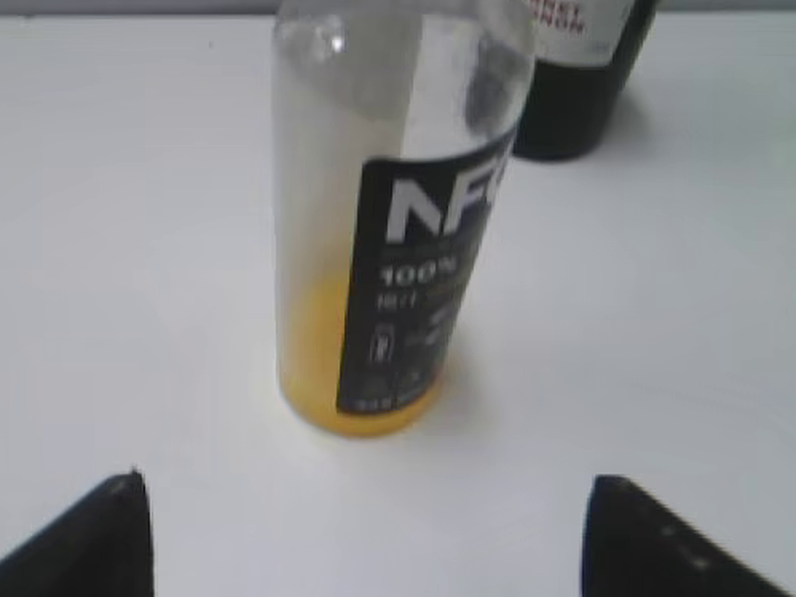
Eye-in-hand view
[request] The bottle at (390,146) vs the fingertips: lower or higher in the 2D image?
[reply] higher
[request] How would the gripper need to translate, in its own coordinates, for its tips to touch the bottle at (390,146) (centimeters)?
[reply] right by 0.4 cm, up by 5.2 cm, forward by 4.8 cm
